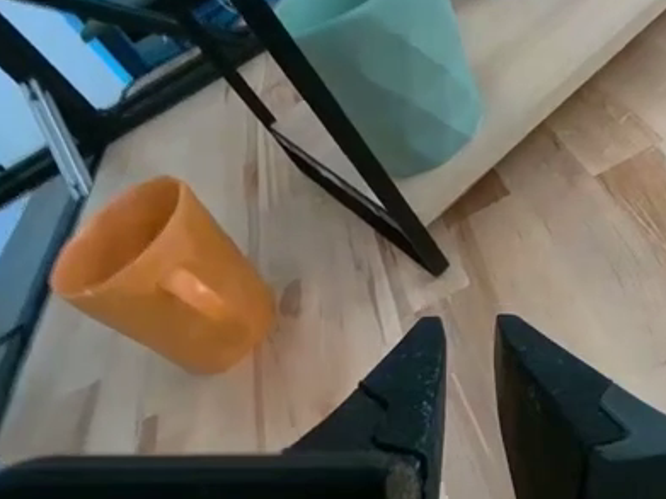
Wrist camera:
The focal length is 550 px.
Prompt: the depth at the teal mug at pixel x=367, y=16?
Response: 23 centimeters

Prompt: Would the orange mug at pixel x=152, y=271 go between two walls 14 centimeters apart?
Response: Yes

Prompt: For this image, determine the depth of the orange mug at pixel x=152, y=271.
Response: 27 centimeters

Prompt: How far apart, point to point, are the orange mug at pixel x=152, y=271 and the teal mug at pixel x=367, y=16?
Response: 16 centimeters

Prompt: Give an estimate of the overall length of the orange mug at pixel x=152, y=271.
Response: 12 centimeters

